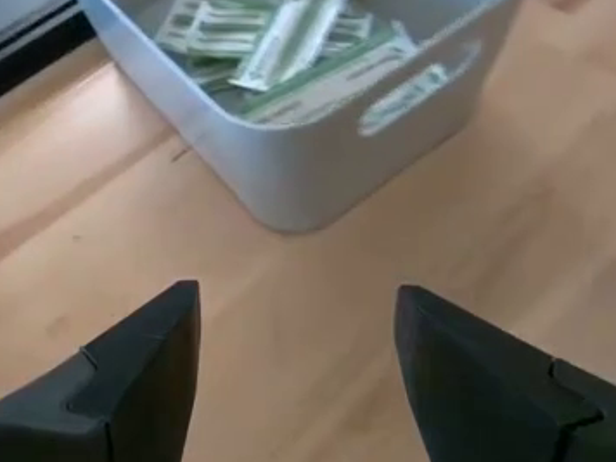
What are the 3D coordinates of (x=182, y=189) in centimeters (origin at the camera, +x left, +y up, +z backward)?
(6.0, 2.0, -26.1)

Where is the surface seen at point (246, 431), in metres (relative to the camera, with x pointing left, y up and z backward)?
(0.023, -0.073, -0.206)

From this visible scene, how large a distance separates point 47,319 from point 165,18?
181 millimetres

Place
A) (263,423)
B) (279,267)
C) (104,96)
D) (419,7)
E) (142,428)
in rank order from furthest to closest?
(104,96) > (419,7) > (279,267) > (263,423) > (142,428)

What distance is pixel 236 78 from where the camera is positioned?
0.264 metres

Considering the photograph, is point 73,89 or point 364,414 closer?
point 364,414

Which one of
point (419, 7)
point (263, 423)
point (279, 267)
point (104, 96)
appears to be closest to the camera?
point (263, 423)

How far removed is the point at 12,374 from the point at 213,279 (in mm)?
90

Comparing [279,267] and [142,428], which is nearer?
[142,428]

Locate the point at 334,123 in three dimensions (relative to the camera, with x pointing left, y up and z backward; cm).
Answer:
(-0.8, 3.4, -17.9)

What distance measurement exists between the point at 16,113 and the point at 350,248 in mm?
198

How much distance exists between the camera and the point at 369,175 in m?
0.232

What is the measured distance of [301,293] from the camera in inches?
9.12

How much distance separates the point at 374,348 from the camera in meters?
0.219

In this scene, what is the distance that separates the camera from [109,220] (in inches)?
10.00

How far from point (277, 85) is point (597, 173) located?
0.477 ft

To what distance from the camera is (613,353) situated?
214 mm

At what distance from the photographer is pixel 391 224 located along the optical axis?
0.807ft

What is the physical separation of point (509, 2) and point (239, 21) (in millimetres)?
137

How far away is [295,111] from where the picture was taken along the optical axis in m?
0.253

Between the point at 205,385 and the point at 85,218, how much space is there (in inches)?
3.95

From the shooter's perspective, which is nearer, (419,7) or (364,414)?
(364,414)

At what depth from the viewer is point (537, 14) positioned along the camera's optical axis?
30.4 centimetres
